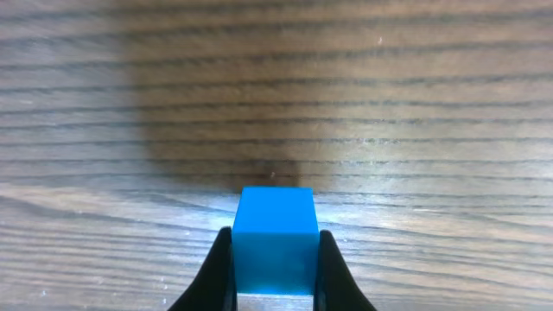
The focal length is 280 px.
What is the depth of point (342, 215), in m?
0.12
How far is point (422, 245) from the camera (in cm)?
13.2
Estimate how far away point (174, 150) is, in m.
0.11
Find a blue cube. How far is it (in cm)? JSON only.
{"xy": [275, 229], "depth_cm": 8.4}
